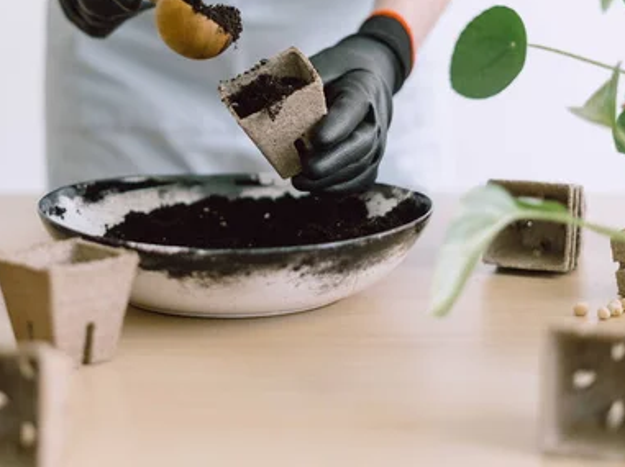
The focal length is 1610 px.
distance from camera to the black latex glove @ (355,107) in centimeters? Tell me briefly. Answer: That's 121 cm.
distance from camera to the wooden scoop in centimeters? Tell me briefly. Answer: That's 121 cm.
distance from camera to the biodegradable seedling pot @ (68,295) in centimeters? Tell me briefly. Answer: That's 96 cm.
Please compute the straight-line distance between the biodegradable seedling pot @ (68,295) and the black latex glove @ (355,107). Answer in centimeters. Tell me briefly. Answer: My estimate is 33 cm.
